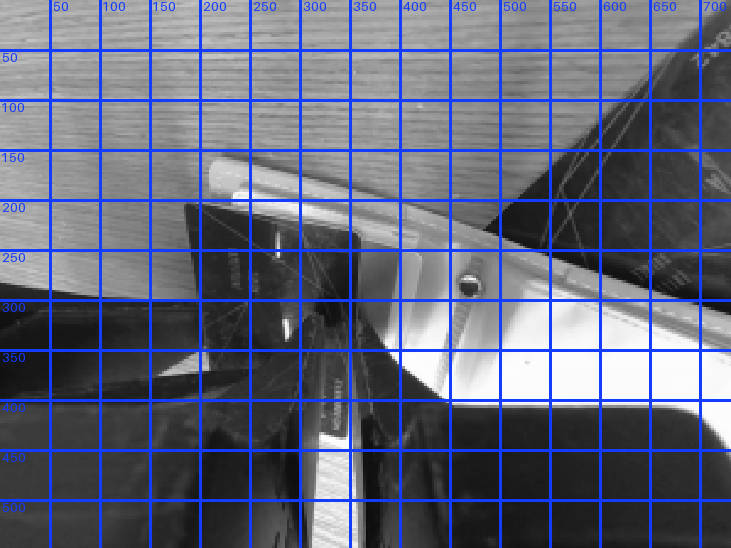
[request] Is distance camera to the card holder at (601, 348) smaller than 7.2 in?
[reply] Yes.
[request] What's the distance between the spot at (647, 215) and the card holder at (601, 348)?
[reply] ~1.3 in.
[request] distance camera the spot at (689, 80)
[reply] ~3.8 in.
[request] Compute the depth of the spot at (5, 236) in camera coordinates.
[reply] ~8.5 in.
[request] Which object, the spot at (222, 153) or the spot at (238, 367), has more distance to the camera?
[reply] The spot at (238, 367).
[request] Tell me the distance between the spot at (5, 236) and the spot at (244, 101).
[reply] ~6.1 in.
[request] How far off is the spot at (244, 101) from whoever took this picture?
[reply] ~5.3 in.
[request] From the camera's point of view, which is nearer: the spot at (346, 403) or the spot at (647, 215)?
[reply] The spot at (647, 215).
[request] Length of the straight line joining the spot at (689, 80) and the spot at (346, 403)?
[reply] ~5.1 in.
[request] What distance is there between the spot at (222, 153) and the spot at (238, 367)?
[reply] ~2.9 in.
